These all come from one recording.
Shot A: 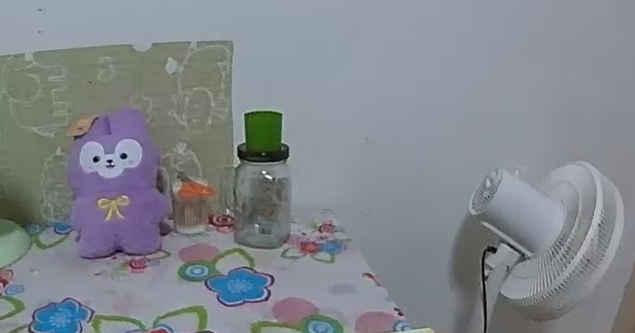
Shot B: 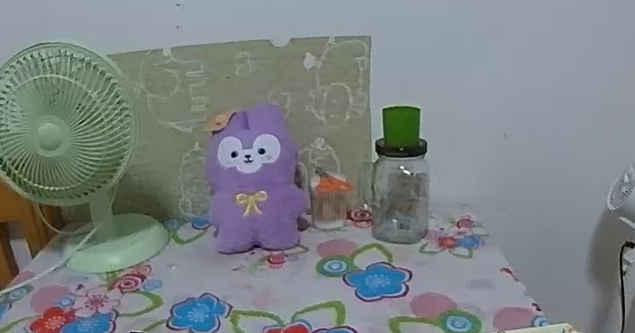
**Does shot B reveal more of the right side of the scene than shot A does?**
no

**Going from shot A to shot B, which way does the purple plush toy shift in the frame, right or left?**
right

